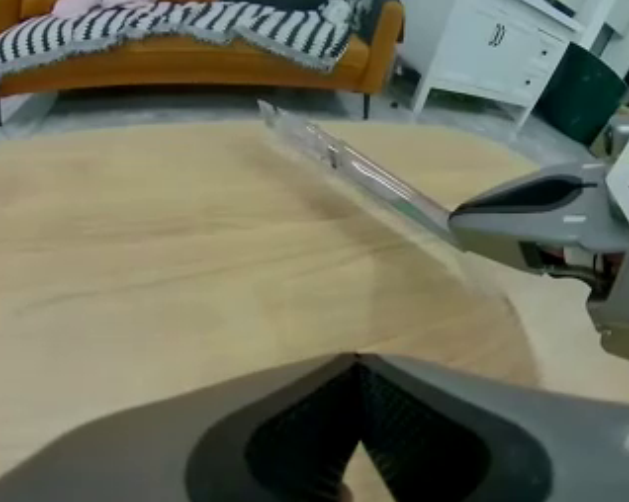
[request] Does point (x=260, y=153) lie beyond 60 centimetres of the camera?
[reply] no
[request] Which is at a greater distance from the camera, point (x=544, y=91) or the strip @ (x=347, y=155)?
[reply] point (x=544, y=91)
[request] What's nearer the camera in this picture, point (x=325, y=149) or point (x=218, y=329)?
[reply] point (x=218, y=329)
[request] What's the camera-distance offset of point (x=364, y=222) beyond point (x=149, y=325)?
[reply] roughly 7.9 centimetres
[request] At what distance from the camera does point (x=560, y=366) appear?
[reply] roughly 19.4 centimetres
